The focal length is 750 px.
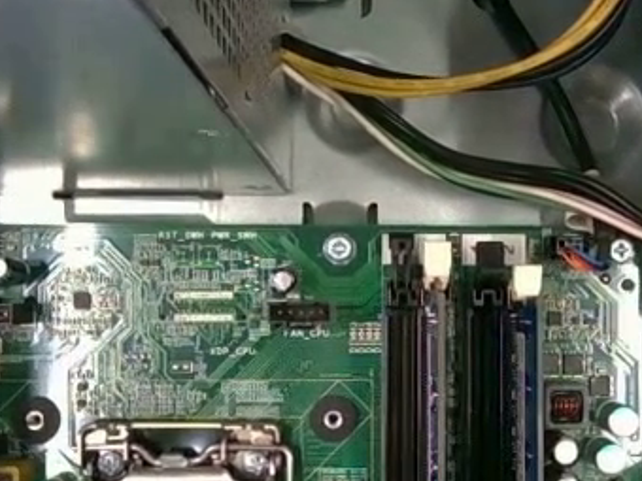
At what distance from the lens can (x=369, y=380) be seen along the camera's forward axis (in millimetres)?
189

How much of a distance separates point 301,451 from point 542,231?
8.4cm

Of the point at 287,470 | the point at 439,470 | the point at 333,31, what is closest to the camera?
the point at 439,470

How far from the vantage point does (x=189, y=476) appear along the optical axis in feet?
0.607

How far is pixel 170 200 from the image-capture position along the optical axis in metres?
0.201

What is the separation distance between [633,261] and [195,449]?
0.122m

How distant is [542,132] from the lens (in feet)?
0.663

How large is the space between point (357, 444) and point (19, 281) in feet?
0.312

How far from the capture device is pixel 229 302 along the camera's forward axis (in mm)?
193

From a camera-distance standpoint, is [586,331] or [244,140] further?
[586,331]

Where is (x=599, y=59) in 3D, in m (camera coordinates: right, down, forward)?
(0.077, -0.050, 0.203)

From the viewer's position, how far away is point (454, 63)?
0.205 metres

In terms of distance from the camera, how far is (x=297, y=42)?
0.601 feet

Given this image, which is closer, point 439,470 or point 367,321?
point 439,470

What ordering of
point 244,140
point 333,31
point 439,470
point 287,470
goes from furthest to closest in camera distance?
point 333,31 > point 287,470 > point 439,470 > point 244,140

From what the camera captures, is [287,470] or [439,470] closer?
[439,470]

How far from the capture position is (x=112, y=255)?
0.644 feet

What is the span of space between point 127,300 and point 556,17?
0.138m

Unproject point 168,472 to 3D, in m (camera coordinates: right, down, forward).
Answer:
(-0.037, 0.058, 0.186)

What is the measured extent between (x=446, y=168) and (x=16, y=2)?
12.8 cm

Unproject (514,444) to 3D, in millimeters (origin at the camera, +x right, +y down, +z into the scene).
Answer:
(45, 48, 169)

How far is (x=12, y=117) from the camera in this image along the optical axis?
0.399 feet

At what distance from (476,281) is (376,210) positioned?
40 mm
